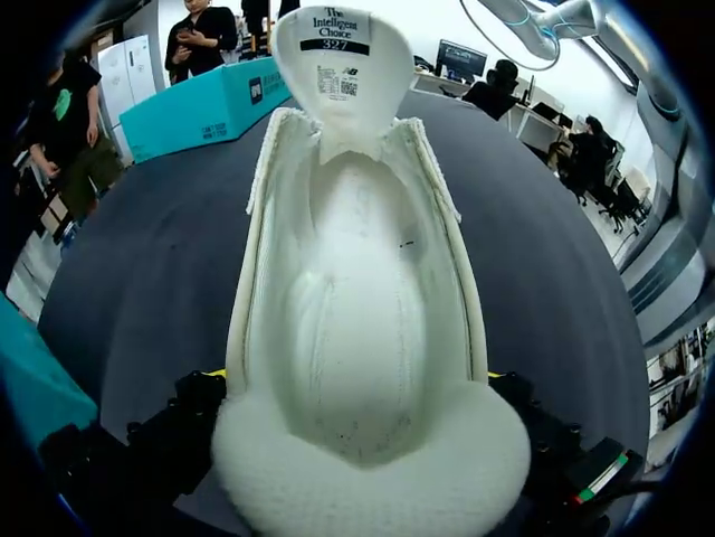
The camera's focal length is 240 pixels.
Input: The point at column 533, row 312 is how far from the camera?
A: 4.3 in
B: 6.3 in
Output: B
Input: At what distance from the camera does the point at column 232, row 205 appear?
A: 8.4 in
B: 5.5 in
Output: A
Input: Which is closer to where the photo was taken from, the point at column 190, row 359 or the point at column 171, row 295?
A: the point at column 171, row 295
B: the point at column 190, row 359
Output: B
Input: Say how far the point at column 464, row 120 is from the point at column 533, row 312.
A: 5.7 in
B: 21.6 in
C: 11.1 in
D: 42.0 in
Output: B
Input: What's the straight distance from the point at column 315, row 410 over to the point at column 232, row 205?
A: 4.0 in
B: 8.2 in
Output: B
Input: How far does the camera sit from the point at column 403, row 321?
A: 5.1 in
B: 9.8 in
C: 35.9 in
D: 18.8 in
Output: A
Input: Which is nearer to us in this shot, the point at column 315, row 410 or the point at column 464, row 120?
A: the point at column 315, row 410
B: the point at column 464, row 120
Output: A
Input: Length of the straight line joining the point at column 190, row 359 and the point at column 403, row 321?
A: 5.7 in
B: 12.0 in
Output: A
